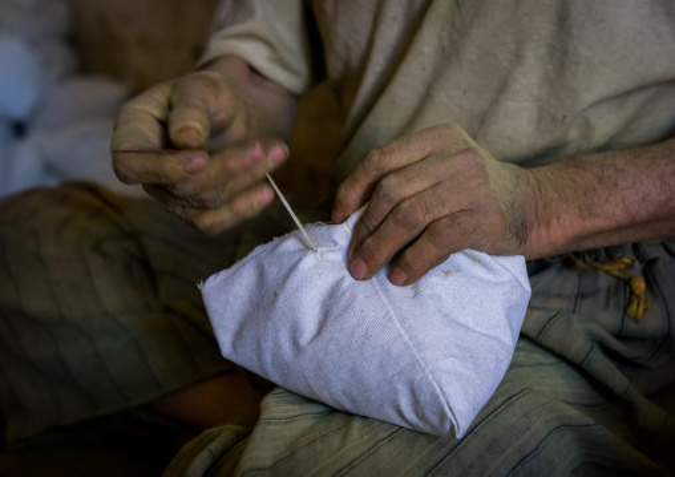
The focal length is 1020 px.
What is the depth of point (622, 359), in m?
0.746
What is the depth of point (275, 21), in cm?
87.7
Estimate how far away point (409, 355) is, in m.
0.600
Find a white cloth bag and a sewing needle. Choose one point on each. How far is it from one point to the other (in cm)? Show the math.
White cloth bag: pixel (372, 330), depth ≈ 60.9 cm
Sewing needle: pixel (291, 213), depth ≈ 65.0 cm
Difference in the image plane ≈ 8.7 cm
Depth difference = 65.0 - 60.9 = 4.1 cm
Straight-line distance = √(difference in the image plane² + depth difference²) = √(8.7² + 4.1²) = 9.6 cm
